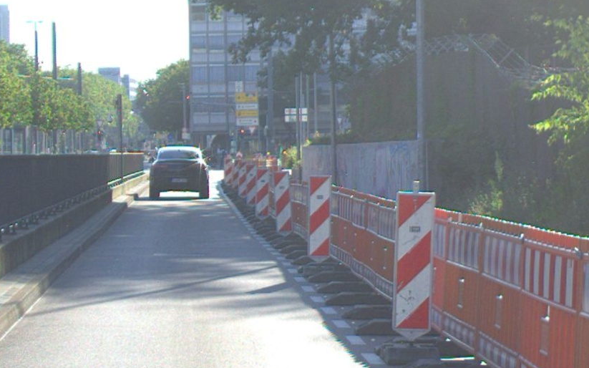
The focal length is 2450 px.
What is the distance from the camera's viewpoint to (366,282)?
2806 centimetres

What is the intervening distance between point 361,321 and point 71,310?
310cm

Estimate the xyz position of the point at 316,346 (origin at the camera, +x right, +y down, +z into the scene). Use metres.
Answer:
(0.18, 1.31, 20.04)

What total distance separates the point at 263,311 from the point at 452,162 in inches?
886

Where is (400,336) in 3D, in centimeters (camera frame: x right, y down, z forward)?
(91, 131, 2124)

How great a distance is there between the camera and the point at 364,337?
68.7 feet

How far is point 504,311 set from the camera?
16918 millimetres

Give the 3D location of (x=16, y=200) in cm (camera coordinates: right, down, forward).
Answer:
(-325, 19, 2854)

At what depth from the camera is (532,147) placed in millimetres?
46557

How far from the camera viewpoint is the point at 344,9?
6965cm

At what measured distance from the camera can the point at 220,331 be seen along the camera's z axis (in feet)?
70.8

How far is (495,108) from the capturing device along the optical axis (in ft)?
172

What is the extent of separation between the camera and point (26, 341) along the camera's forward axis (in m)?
20.2

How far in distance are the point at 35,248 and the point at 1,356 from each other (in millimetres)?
10692

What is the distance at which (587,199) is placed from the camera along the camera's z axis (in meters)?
33.6
